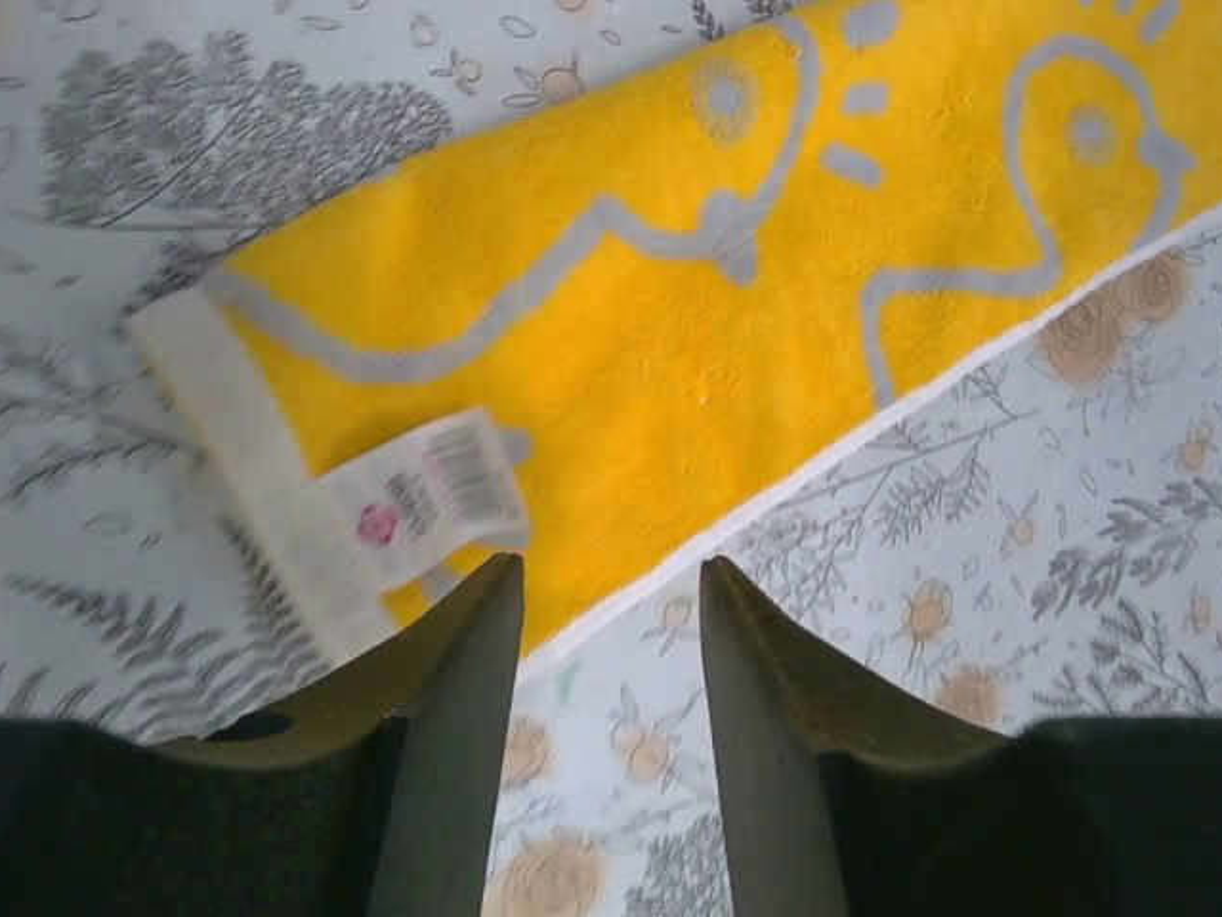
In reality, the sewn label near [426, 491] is 4.1 centimetres wide.
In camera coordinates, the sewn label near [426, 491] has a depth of 20.2 centimetres.
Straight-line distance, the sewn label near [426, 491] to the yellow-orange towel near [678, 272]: 8.7 centimetres.
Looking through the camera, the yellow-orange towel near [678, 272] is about 21.9 centimetres away.
